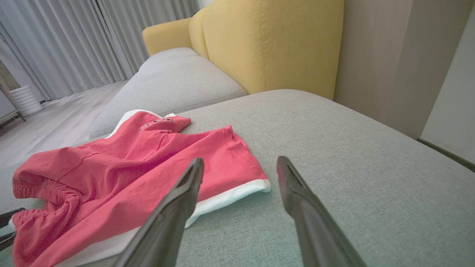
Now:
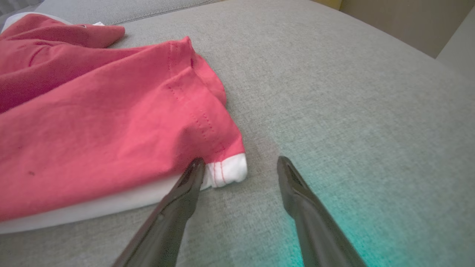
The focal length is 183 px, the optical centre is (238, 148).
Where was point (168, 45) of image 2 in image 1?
[221, 130]
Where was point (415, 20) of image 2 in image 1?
[393, 95]
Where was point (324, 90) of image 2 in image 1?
[305, 152]
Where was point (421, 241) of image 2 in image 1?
[352, 226]
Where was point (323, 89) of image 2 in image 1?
[305, 152]
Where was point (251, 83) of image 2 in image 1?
[264, 150]
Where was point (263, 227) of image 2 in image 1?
[270, 218]
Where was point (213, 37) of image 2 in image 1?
[242, 123]
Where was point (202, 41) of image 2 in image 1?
[236, 126]
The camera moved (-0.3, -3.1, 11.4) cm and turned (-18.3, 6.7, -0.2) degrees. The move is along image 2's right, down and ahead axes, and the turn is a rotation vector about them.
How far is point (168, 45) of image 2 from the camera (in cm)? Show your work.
In image 1: (221, 130)
Lens distortion: small
With the camera's turn undone = (221, 130) rotated by (18.3, -6.7, 0.2) degrees = (197, 66)
Parallax in x = 197 - 168 = 29 px
Pixels from centre = 197 - 238 = -41 px
Depth = (focal length · move right - pixels from centre · move ahead) / parallax = (183 · (-0.3) - (-41) · 11.4) / 29 = (-54.9 - (-467.4)) / 29 = 412.5 / 29 = 14.2 cm
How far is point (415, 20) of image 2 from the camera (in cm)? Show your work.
In image 1: (393, 95)
Lens distortion: too large to triangulate
Depth ≈ 39.0 cm
